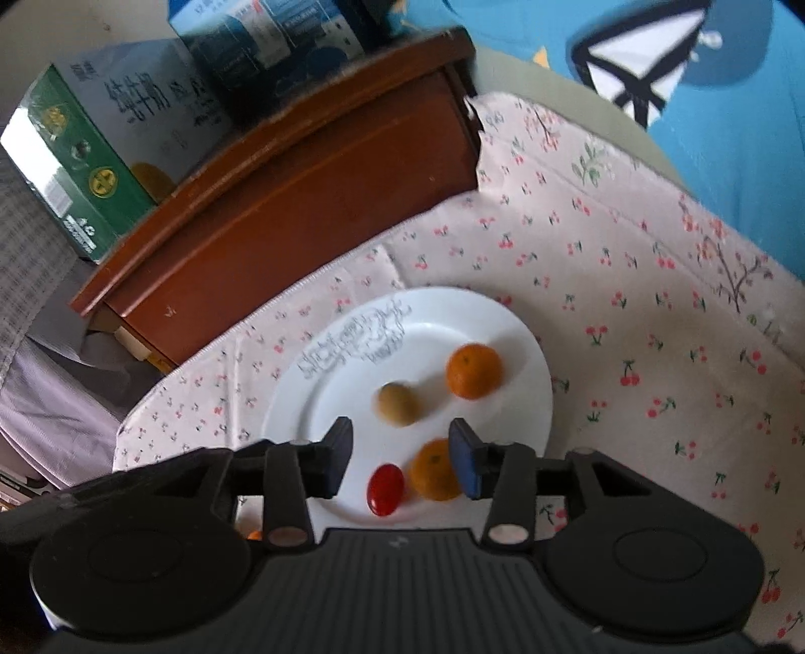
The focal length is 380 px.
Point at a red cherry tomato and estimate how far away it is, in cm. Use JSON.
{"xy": [387, 484], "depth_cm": 19.3}
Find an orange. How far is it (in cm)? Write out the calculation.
Location: (473, 371)
Endpoints: (447, 384), (500, 357)
Span in the image = √((500 − 447)² + (384 − 357)²) = 59 px
Physical span ≈ 3.4 cm
Distance from the camera = focal length × physical span ÷ span in the image = 380 × 3.4 ÷ 59 = 21.9 cm
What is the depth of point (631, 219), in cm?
18.3
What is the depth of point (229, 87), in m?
0.425
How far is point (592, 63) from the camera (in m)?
0.134
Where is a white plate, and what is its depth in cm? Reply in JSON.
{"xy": [401, 337], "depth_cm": 27.8}
